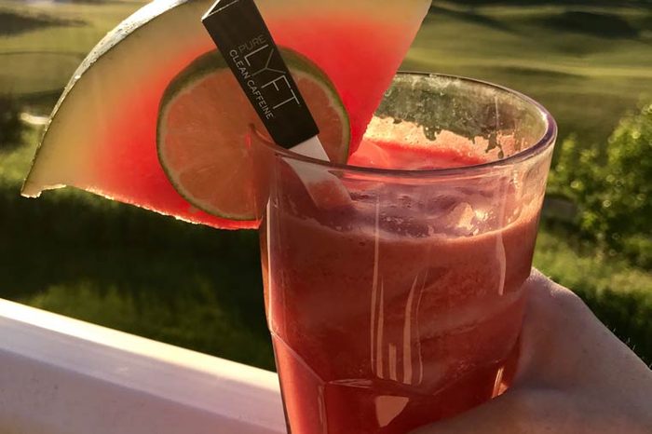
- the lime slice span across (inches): 2
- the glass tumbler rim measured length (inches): 3
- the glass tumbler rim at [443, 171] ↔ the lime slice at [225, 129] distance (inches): 3
